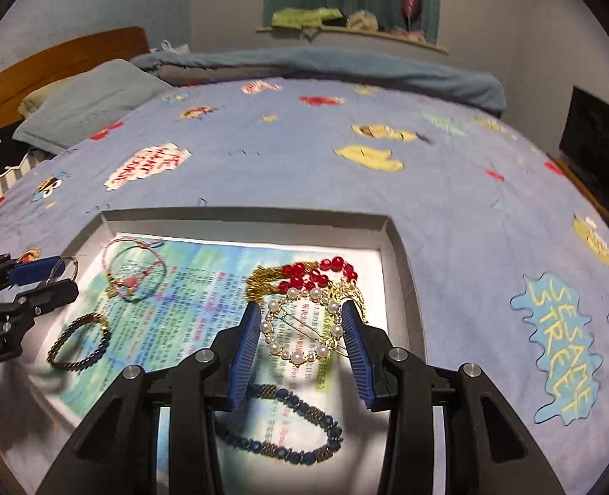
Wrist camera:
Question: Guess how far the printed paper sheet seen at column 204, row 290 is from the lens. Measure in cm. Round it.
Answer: 17 centimeters

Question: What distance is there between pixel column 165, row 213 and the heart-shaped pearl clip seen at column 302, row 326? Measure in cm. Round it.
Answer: 16 centimeters

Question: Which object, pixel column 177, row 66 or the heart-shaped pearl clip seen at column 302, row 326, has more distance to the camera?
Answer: pixel column 177, row 66

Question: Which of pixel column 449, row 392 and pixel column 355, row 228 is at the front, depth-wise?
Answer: pixel column 449, row 392

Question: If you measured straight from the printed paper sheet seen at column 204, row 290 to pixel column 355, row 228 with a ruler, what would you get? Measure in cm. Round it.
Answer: 12 centimeters

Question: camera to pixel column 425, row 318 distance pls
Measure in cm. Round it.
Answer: 15 centimeters

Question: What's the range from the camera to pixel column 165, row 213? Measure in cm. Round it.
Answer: 20 centimeters

